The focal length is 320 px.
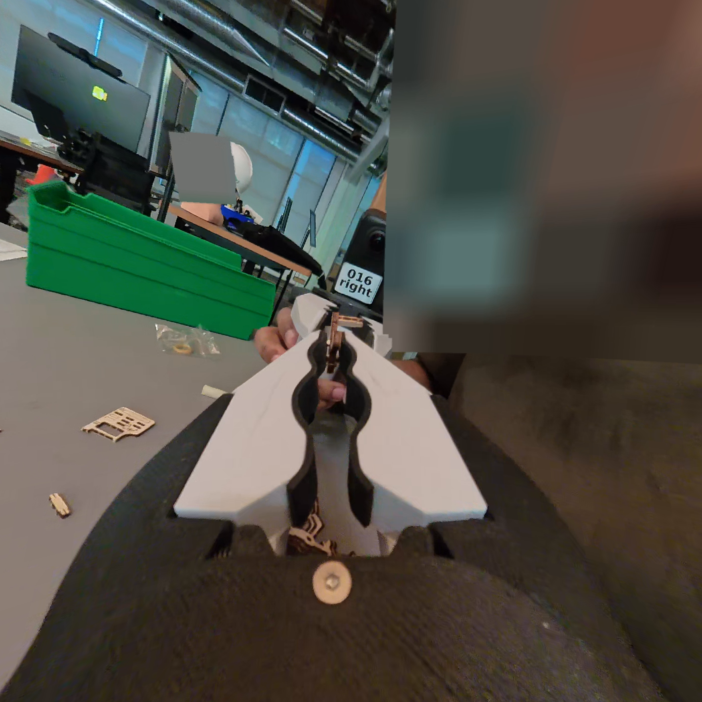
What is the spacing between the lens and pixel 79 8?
4380 mm

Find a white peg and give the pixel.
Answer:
(213, 391)

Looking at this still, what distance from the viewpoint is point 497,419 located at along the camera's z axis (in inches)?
10.11

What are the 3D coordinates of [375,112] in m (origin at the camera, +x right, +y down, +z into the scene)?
(0.293, -3.000, 4.245)

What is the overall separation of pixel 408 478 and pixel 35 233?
0.456m

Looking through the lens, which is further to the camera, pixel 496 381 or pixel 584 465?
pixel 496 381

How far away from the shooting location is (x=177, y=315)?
0.442 meters

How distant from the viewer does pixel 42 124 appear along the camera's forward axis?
2.443m

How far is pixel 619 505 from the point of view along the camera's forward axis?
165 mm

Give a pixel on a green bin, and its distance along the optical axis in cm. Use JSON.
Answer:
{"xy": [140, 265], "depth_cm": 39.0}

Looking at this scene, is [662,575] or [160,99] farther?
[160,99]

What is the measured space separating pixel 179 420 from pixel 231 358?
171 millimetres

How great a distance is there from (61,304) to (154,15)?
6331 mm

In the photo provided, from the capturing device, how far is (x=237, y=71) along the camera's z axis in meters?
4.773

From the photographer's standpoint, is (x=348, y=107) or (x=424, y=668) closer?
(x=424, y=668)

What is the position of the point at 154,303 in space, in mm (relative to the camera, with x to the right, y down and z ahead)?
(-261, -61, 419)

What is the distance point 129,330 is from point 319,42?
470.0cm

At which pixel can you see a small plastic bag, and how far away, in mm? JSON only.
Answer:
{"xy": [186, 340], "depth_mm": 392}

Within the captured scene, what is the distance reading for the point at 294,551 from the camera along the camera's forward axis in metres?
0.185

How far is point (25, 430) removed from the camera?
18.6cm
